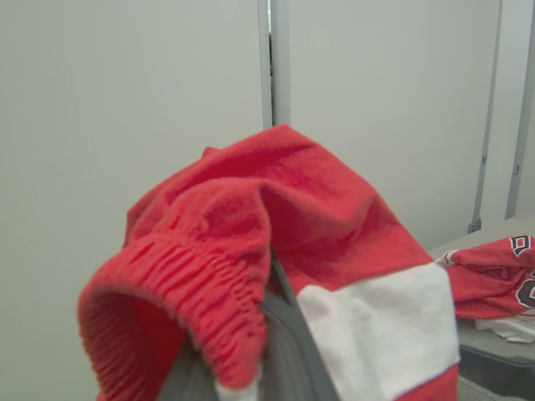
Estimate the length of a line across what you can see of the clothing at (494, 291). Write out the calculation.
Real size: about 14.3 cm
Edge pixels: (478, 328), (521, 235)
Size in pixels = sqrt((521 - 478)^2 + (328 - 235)^2) = 102 px
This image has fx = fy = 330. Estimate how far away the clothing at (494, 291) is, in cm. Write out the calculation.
Depth = focal length * real size / size in pixels = 330 * 14.3 / 102 = 46.3 cm
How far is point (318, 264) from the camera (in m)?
0.111
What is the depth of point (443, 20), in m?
1.002
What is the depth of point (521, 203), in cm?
130.1
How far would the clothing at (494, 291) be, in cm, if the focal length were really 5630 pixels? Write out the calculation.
Depth = focal length * real size / size in pixels = 5630 * 14.3 / 102 = 789.3 cm
